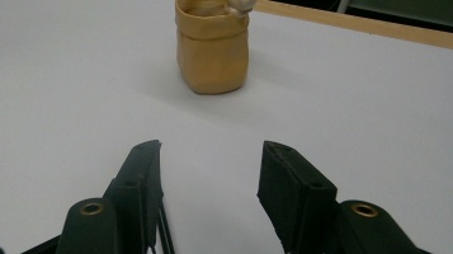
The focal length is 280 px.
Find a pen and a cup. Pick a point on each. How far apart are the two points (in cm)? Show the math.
Pen: at (168, 248), depth: about 17.9 cm
Cup: at (211, 48), depth: about 24.8 cm
Difference in the image plane: about 15.9 cm
Depth difference = 24.8 - 17.9 = 6.9 cm
Distance = sqrt(difference in the image plane^2 + depth difference^2) = sqrt(15.9^2 + 6.9^2) = 17.3 cm
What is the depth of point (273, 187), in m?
0.092
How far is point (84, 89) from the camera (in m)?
0.307
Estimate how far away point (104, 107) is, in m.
0.284
